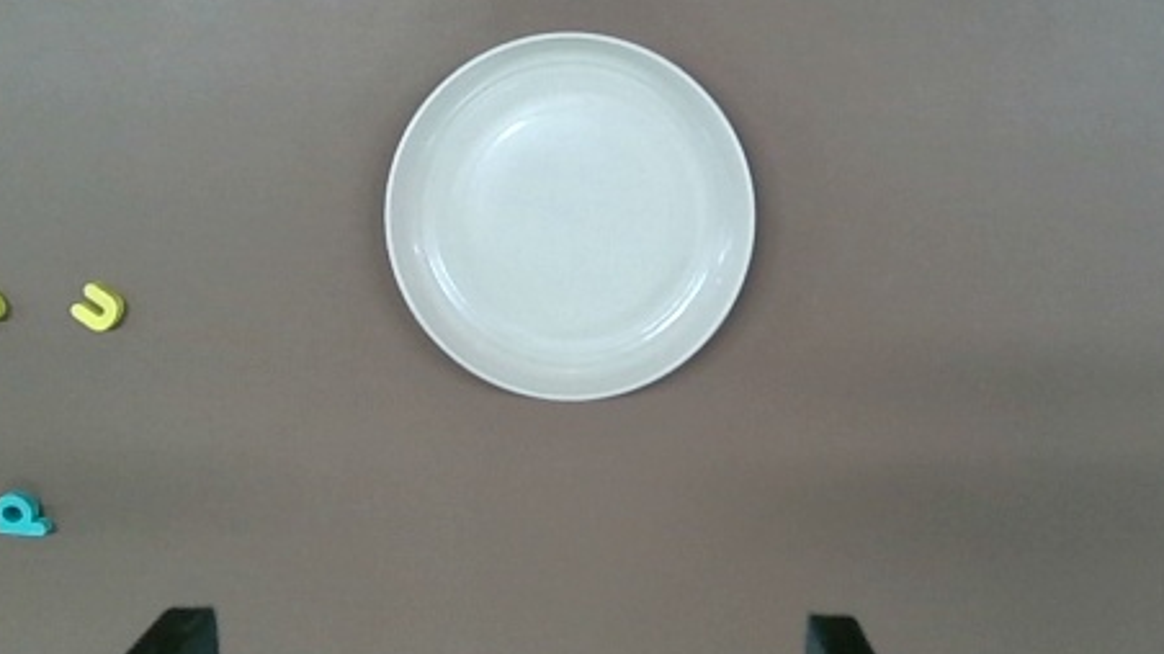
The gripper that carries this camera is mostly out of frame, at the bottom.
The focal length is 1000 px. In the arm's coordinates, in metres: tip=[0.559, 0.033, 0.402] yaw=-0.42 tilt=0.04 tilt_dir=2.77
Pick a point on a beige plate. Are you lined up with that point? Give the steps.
Beige plate: at (570, 217)
Where the gripper would land: (589, 296)
Gap right in the image: about -0.010 m
Gap up in the image: about 0.045 m
Image right, in the arm's axes = (cos(yaw), sin(yaw)) = (cos(-0.42), sin(-0.42)) = (0.913, -0.408)
Image up, in the arm's axes = (-sin(yaw), cos(yaw)) = (0.408, 0.913)
Move = gap right * image right + gap up * image up = -0.010 * (0.913, -0.408) + 0.045 * (0.408, 0.913) = (0.009, 0.045) m
New position = tip + move = (0.559, 0.033) + (0.009, 0.045) = (0.568, 0.078) m
Distance to move = sqrt(0.009^2 + 0.045^2) = 0.046 m
Lined up (within 0.02 m)? 0.046 >= 0.02, so no
